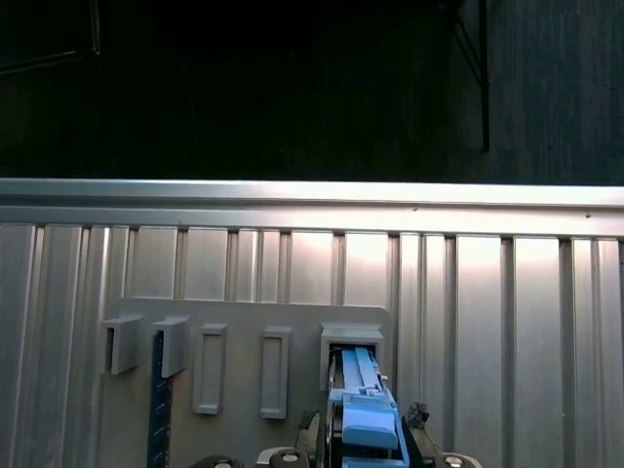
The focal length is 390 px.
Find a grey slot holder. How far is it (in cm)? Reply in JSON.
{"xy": [276, 336], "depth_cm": 26.2}
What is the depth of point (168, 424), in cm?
26.9
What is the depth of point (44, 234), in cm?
28.9
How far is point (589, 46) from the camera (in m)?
1.055
